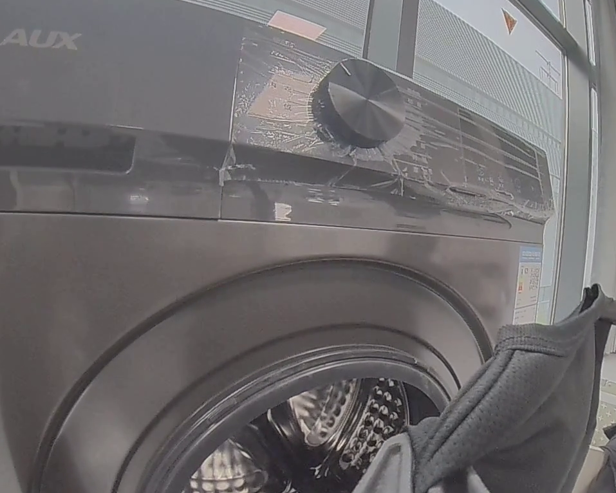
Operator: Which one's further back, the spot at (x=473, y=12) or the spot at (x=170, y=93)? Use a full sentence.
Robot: Depth comparison of the spot at (x=473, y=12) and the spot at (x=170, y=93): the farther is the spot at (x=473, y=12).
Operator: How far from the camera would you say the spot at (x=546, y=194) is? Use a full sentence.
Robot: The spot at (x=546, y=194) is at a depth of 0.331 meters.
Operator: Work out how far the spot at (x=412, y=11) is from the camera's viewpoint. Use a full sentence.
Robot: From the look of it, the spot at (x=412, y=11) is 0.867 meters from the camera.
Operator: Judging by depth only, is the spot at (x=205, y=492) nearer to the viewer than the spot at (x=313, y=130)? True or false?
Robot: false
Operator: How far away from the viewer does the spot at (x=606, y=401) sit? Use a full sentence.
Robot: Relative to the camera, the spot at (x=606, y=401) sits at a depth of 0.613 meters.
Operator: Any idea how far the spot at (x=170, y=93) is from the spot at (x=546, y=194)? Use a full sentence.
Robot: In the real scene, the spot at (x=170, y=93) and the spot at (x=546, y=194) are separated by 0.391 meters, point to point.
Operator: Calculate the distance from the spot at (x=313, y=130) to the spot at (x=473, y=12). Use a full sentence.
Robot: The spot at (x=313, y=130) and the spot at (x=473, y=12) sit about 1.533 meters from each other.
